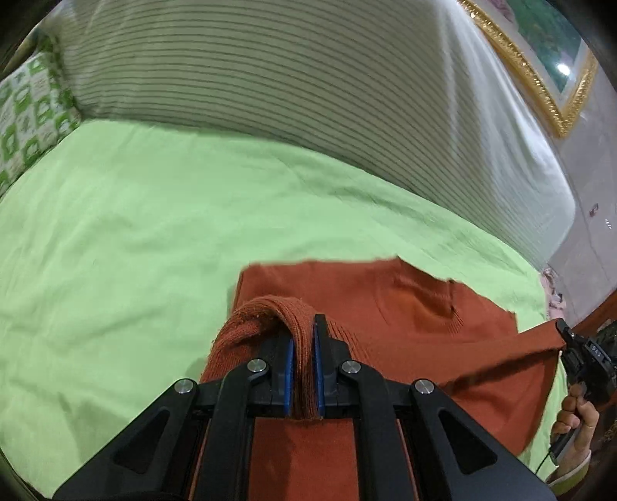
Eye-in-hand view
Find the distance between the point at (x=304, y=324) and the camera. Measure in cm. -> 10.1 centimetres
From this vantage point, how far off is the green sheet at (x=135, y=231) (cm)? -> 18.3 centimetres
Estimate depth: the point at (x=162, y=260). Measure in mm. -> 182 millimetres
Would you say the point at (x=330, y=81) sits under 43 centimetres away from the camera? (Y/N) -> Y
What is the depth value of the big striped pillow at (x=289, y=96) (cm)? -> 23.4 centimetres
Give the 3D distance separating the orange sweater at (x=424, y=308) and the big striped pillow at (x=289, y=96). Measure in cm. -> 29.7 centimetres
